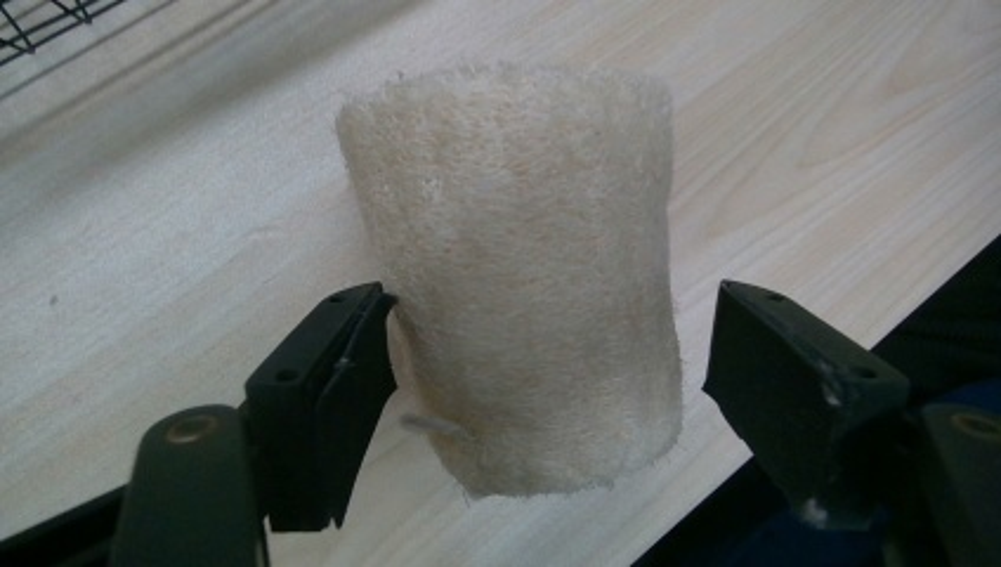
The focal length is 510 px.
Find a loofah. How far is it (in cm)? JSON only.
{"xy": [520, 272], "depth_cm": 8.1}
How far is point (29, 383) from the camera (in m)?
0.120
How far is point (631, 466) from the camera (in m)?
0.094
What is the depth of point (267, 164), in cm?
12.7
